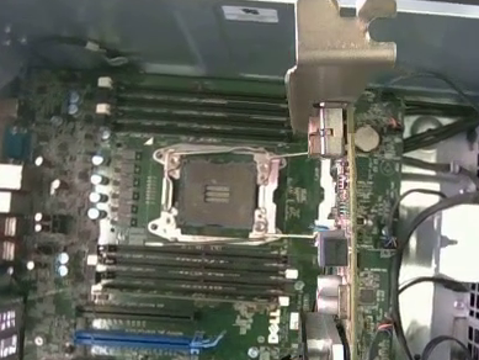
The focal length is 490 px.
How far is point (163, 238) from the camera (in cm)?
37.6
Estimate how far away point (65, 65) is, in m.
0.366
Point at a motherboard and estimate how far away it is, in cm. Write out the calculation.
Pixel: (180, 236)
Endpoints: (18, 273), (388, 295)
Apparent size = sqrt((388 - 18)^2 + (295 - 273)^2) = 371 px
Real size ≈ 28.8 cm
Distance from the camera = focal length * real size / apparent size = 490 * 28.8 / 371 = 38.0 cm
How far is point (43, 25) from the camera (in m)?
0.297
